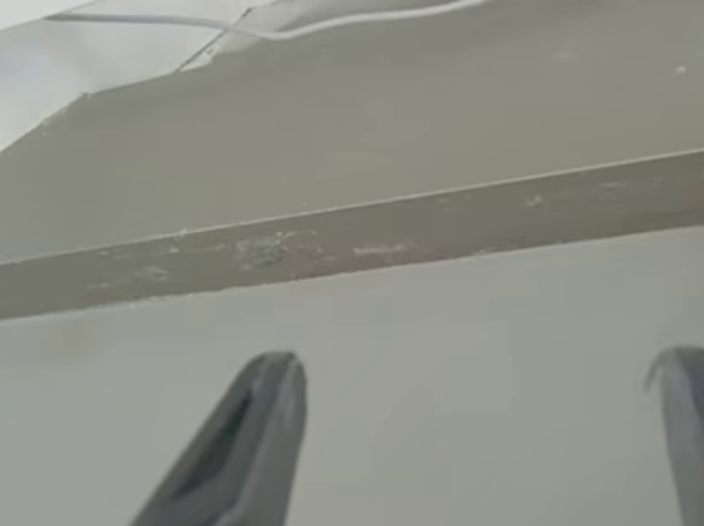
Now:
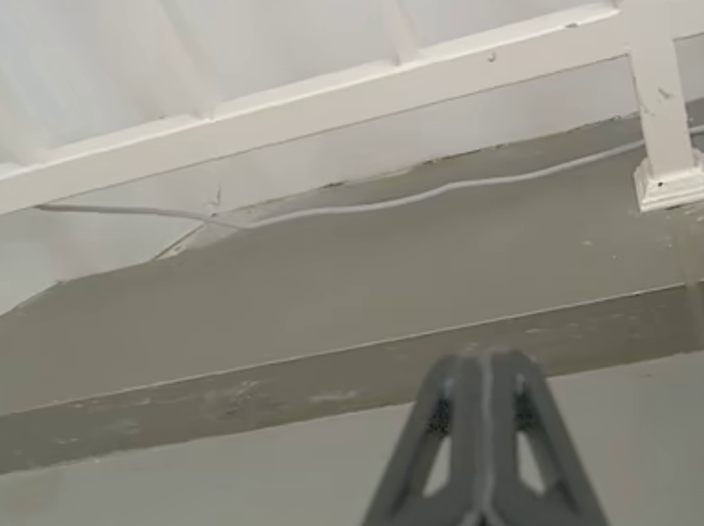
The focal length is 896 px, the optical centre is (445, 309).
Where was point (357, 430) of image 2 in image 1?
[405, 286]
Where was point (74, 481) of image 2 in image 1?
[109, 327]
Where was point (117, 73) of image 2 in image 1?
out of view
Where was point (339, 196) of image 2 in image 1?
out of view
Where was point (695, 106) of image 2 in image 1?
out of view
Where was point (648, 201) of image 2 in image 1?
out of view
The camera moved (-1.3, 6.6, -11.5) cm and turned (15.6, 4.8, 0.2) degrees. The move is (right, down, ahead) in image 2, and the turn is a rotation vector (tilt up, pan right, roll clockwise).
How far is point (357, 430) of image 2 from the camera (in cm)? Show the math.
Match in image 1: (405, 286)
Lens distortion: small
Corrected for the turn = (405, 286) rotated by (-15.6, -4.8, -0.2) degrees = (327, 536)
Shift in y = 536 - 430 = 106 px
Pixels from centre = 536 - 309 = 227 px
Depth = (focal length * move down - pixels from centre * move ahead) / shift = (896 * 6.6 - 227 * (-11.5)) / 106 = (5913.6 - (-2610.5)) / 106 = 8524.1 / 106 = 80.4 cm
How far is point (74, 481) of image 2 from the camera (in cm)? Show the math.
Match in image 1: (109, 327)
Lens distortion: small
Corrected for the turn = (109, 327) rotated by (-15.6, -4.8, -0.2) degrees = (3, 586)
Shift in y = 586 - 481 = 105 px
Pixels from centre = 586 - 309 = 277 px
Depth = (focal length * move down - pixels from centre * move ahead) / shift = (896 * 6.6 - 277 * (-11.5)) / 105 = (5913.6 - (-3185.5)) / 105 = 9099.1 / 105 = 86.7 cm
